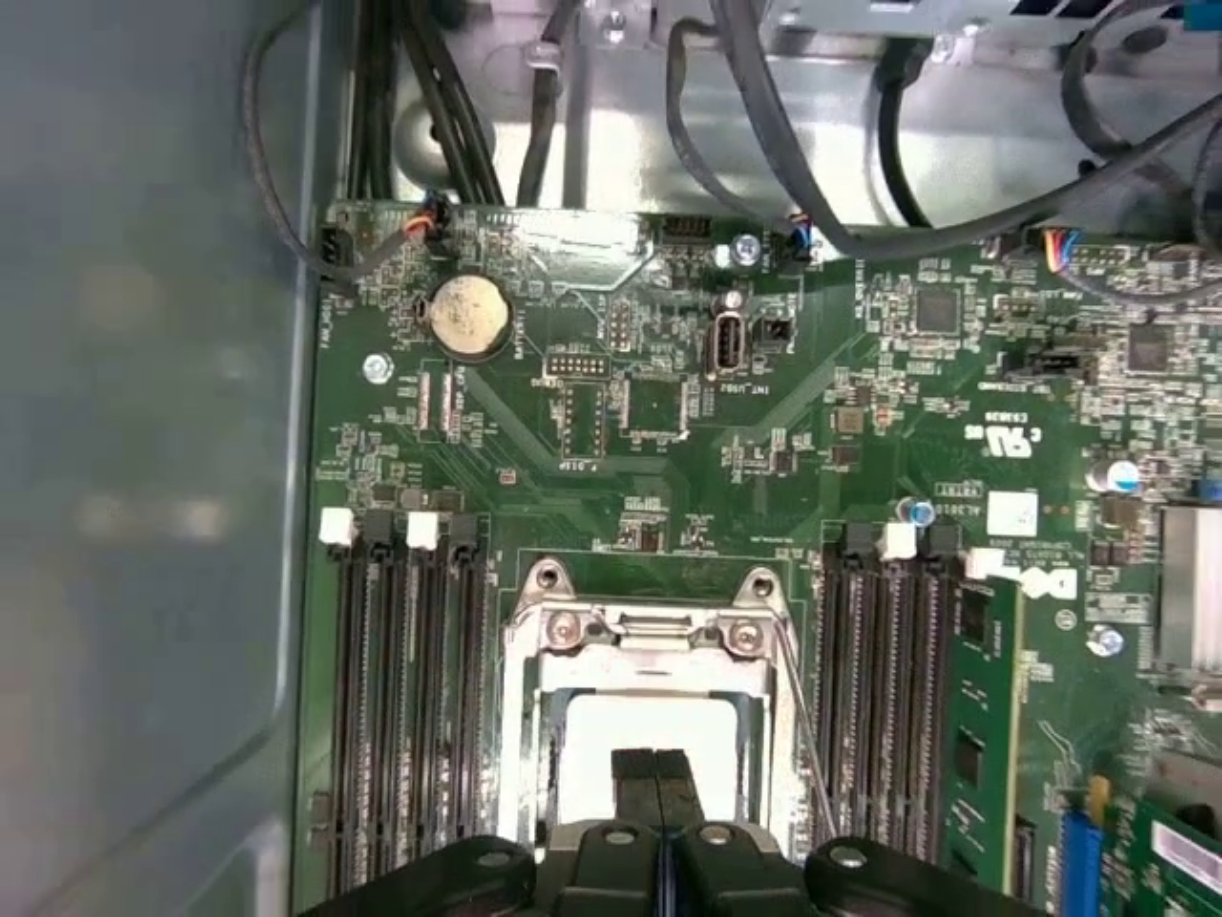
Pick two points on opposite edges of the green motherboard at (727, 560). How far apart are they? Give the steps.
True span ≈ 22.4 cm
Endpoints: (310, 558), (1162, 564)
Apparent span = √((1162 − 310)² + (564 − 558)²) = 852 px
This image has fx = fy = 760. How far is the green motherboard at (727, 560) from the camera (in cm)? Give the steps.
Depth = focal length × true span / apparent span = 760 × 22.4 / 852 = 20.0 cm
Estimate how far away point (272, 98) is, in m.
0.17
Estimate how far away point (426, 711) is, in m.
0.19
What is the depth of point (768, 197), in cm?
21.2
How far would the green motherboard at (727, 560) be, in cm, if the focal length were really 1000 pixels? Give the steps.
Depth = focal length × true span / apparent span = 1000 × 22.4 / 852 = 26.3 cm
